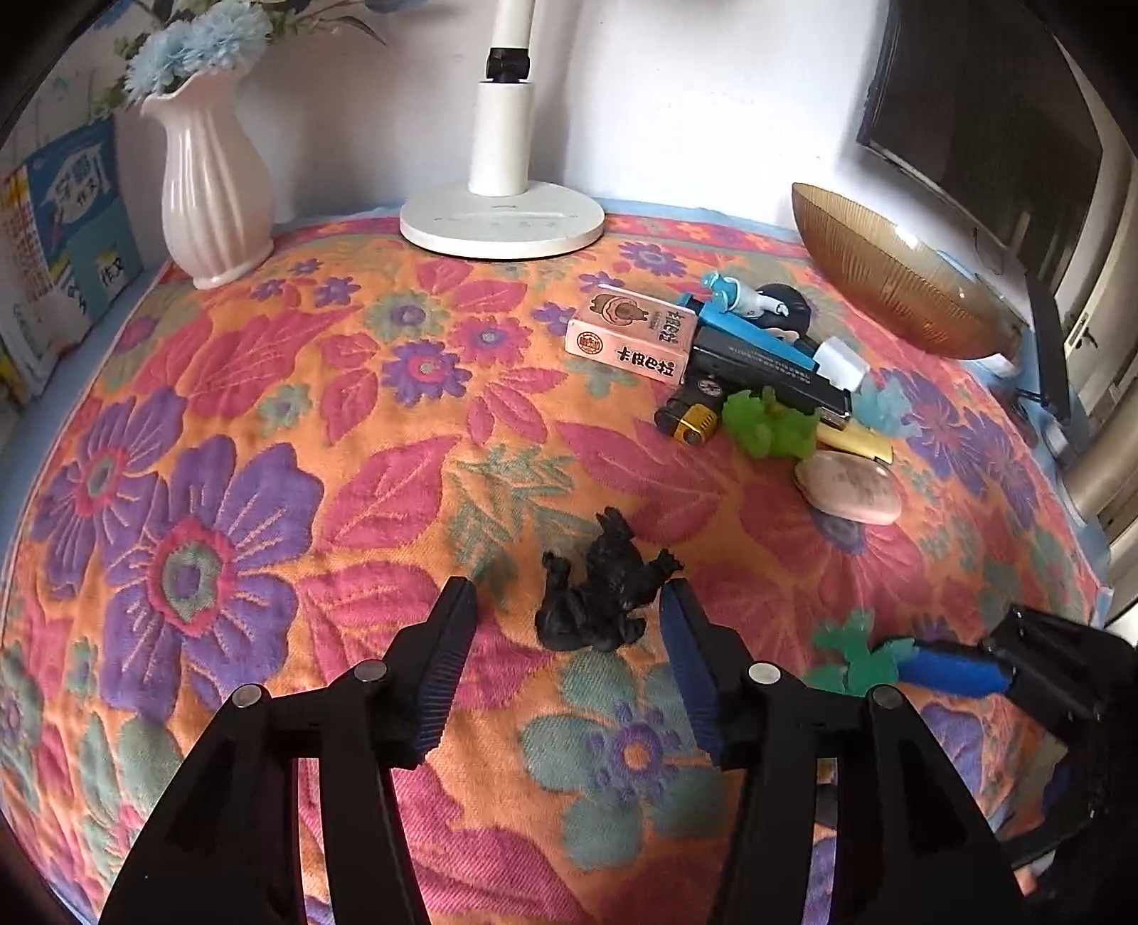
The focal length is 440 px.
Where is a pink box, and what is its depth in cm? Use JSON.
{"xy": [634, 332], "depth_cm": 18.1}
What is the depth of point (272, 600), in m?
0.111
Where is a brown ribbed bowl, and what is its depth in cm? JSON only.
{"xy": [895, 280], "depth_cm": 22.2}
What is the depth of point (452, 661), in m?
0.091
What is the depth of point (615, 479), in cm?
15.6
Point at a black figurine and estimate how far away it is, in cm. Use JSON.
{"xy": [582, 615], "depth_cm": 11.6}
